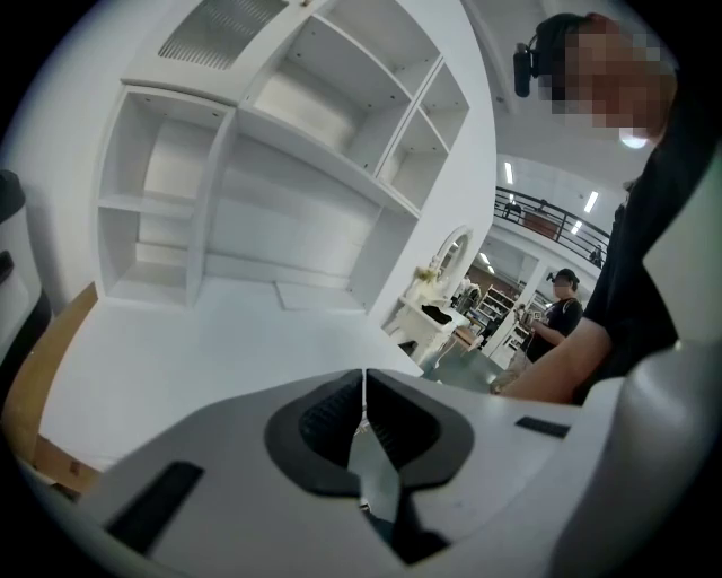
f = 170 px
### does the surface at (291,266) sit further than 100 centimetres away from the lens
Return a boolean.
false

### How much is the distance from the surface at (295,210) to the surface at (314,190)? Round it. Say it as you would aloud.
eleven centimetres

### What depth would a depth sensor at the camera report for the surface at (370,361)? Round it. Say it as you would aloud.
fifty-four centimetres

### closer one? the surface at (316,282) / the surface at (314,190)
the surface at (314,190)

